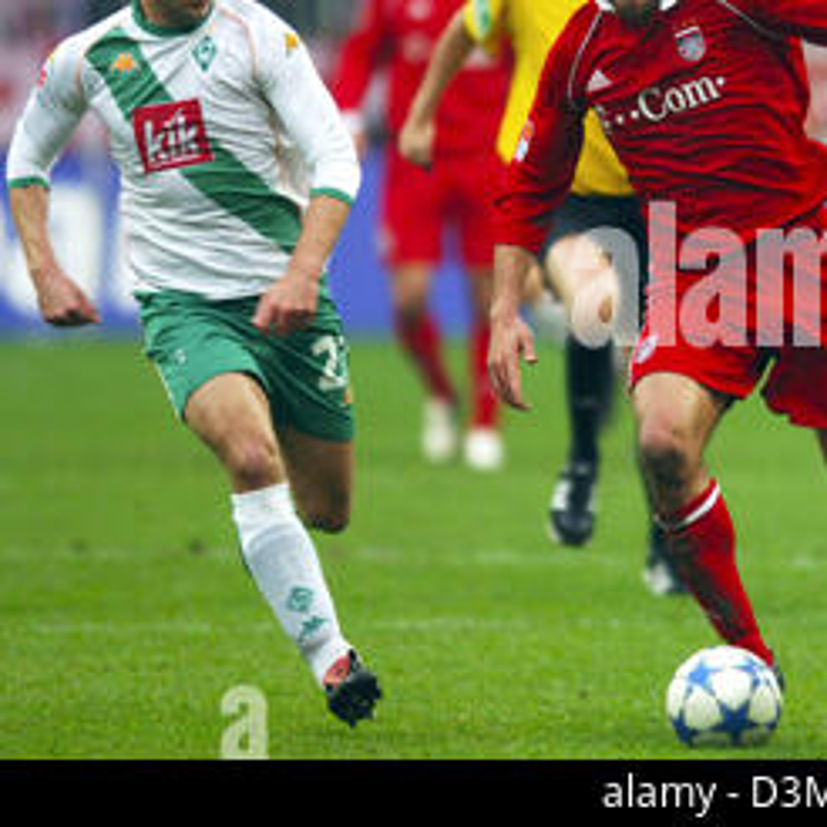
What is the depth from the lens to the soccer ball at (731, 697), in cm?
1222.7
